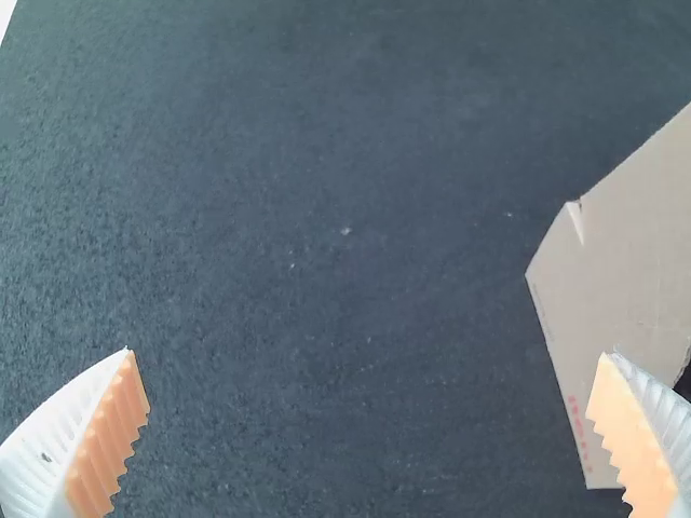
The distance from the camera to the spot at (313, 328) comes out to 32 cm.
In the real scene, the spot at (660, 42) and the spot at (313, 328) are separated by 37 cm, point to point.
In the depth comparison of the spot at (379, 214) and the spot at (660, 42), the closer one is the spot at (379, 214).
The z-distance from the camera to the spot at (200, 422) is 30 cm.
